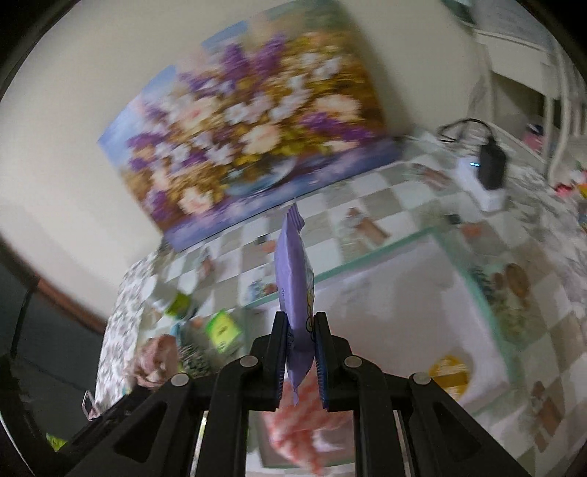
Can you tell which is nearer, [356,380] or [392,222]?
[356,380]

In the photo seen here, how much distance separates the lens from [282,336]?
0.09 m

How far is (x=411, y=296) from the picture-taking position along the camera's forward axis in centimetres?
25.4

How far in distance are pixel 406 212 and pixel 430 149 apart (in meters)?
0.20

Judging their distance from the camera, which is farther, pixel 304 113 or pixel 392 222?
pixel 304 113

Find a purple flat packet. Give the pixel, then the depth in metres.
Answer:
(295, 289), 0.104 metres

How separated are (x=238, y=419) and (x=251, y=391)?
0.060 ft

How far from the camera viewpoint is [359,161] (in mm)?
416

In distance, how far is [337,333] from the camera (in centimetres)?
27.0

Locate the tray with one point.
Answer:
[473,278]

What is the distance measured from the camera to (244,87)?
0.32 meters

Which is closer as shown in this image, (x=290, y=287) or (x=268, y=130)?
(x=290, y=287)

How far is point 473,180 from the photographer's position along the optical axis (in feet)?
0.91

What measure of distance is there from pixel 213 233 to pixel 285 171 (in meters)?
0.23

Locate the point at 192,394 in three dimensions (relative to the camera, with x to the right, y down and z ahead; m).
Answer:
(-0.034, 0.044, 0.057)

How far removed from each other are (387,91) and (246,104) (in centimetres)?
31.4

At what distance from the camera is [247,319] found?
1.040ft

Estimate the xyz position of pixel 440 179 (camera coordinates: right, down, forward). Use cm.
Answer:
(25.9, -14.3, 33.1)

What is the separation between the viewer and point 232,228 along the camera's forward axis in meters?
0.51
